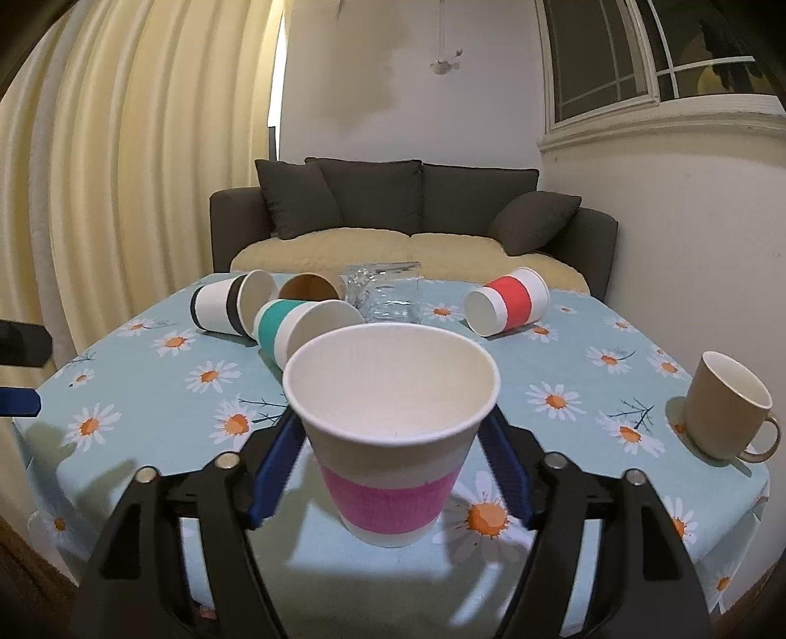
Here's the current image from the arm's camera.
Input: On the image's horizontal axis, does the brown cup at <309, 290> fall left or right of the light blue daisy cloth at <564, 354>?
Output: Left
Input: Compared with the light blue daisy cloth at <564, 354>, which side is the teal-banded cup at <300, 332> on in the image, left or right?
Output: Left
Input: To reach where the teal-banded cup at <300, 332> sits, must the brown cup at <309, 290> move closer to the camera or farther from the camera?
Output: Closer
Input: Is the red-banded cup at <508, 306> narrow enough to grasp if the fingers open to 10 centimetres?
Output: Yes
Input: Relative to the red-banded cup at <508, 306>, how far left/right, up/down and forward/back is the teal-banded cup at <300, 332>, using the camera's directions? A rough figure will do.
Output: Left: 19 centimetres, down: 3 centimetres, back: 11 centimetres
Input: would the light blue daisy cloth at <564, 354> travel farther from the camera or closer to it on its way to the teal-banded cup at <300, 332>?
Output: Closer
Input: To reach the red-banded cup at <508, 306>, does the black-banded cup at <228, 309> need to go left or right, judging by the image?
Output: Right
